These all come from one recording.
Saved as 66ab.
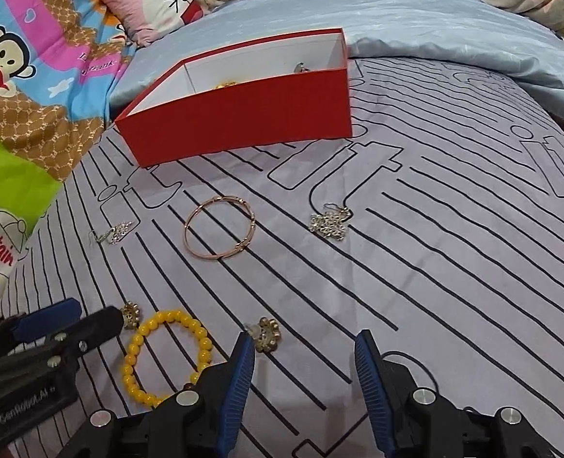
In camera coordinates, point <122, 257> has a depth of 226 mm.
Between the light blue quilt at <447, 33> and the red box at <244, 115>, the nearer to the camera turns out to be the red box.
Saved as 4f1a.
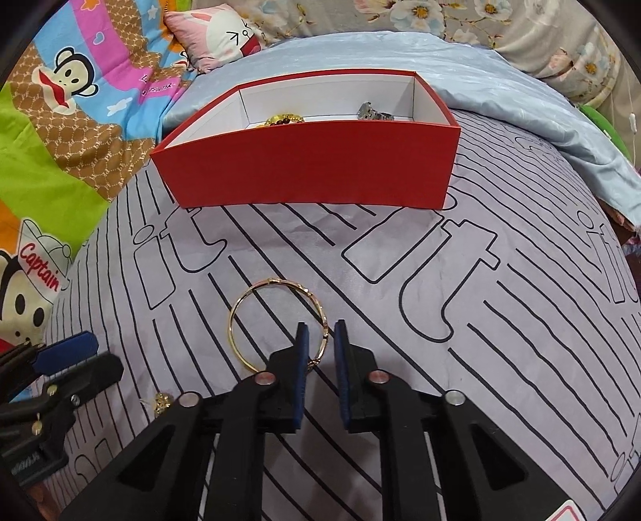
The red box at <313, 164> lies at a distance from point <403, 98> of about 195 mm.
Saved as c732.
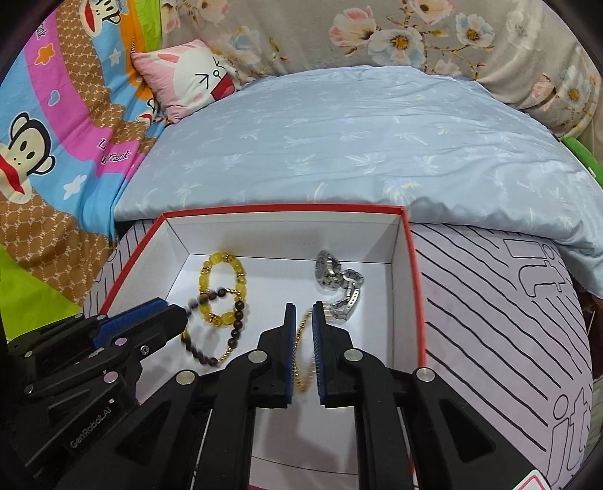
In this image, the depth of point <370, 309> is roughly 178 mm.
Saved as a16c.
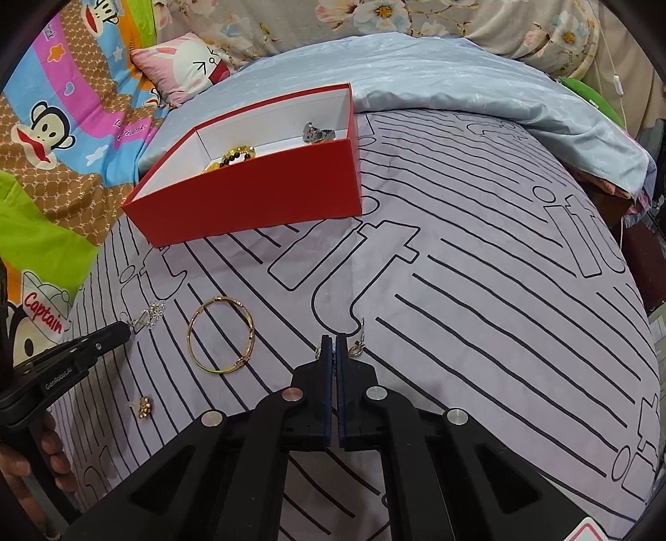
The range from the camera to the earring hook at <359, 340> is 144 mm.
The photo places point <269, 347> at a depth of 152 mm.
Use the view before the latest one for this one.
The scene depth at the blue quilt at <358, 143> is 292 mm.
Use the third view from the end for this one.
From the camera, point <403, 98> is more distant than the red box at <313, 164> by 87 mm.
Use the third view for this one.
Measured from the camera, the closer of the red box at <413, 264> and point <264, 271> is the red box at <413, 264>.
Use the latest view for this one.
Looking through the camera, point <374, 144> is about 256 mm away.
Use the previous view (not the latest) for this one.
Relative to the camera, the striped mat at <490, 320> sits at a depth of 145 mm.
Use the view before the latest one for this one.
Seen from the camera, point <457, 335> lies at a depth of 146 mm.
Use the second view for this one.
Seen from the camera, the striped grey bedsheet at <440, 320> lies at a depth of 122 mm.
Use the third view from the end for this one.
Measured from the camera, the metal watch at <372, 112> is 243 mm away.
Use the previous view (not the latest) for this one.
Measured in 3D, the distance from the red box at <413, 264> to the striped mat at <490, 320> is 108 mm.
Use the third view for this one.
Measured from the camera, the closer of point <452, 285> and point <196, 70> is point <452, 285>.
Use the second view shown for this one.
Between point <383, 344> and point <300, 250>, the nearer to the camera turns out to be point <383, 344>.
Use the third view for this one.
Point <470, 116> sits 375 mm from the camera.
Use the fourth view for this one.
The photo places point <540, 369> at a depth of 107 mm.
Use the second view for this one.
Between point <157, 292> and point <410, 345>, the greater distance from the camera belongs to point <157, 292>.
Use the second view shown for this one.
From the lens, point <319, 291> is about 141 mm away.
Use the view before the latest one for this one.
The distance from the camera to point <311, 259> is 218 mm.
